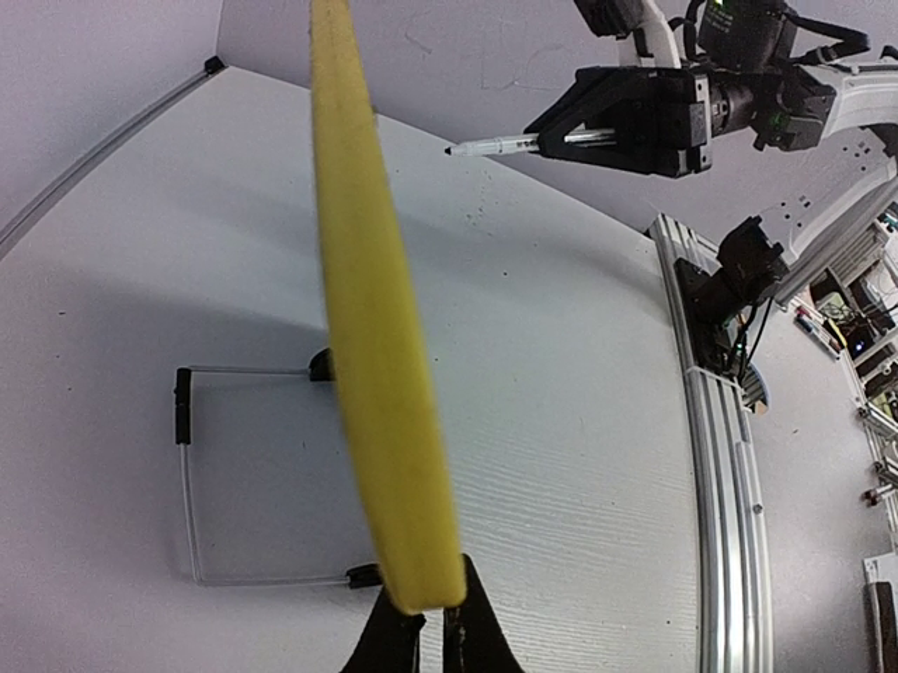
Input: Does the part of the whiteboard at <176, 260> fall inside the left half of the frame?
Options: no | yes
Output: yes
Input: Would you be wrong to say the white marker at <604, 136> is in neither the centre nor the left of the picture?
Options: yes | no
Output: no
